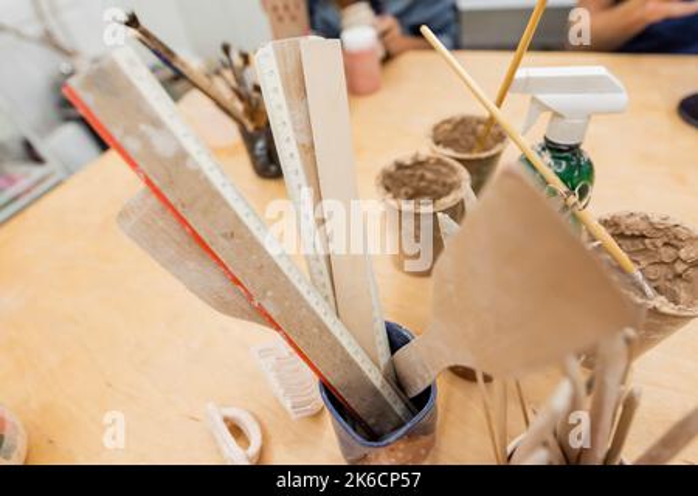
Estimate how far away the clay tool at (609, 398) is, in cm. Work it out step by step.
Opposite edges: (617, 334), (599, 464)
Actual span across the line of sight ≈ 6.5 cm
Apparent span = √((617 - 599)² + (464 - 334)²) = 131 px
Focal length ≈ 400 px
Depth = focal length · actual span / apparent span = 400 · 6.5 / 131 = 19.8 cm
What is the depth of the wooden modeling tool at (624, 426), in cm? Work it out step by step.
Opposite edges: (635, 388), (610, 464)
Actual span across the line of sight ≈ 4.5 cm
Apparent span = √((635 - 610)² + (464 - 388)²) = 80 px
Depth = focal length · actual span / apparent span = 400 · 4.5 / 80 = 22.5 cm
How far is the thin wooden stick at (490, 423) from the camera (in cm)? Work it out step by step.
Opposite edges: (481, 371), (503, 464)
Actual span across the line of sight ≈ 6.3 cm
Apparent span = √((503 - 481)² + (464 - 371)²) = 96 px
Depth = focal length · actual span / apparent span = 400 · 6.3 / 96 = 26.2 cm
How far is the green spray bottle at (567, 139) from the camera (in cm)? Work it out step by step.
Opposite edges: (584, 65), (584, 205)
Actual span across the line of sight ≈ 12.6 cm
Apparent span = 205 - 65 = 140 px
Depth = focal length · actual span / apparent span = 400 · 12.6 / 140 = 36.0 cm
